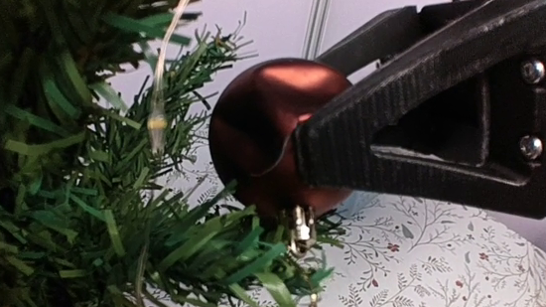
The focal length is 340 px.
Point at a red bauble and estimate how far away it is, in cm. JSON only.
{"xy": [274, 95], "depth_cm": 8.0}
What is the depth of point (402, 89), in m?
0.07
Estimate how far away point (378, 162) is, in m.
0.08
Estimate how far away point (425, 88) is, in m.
0.07
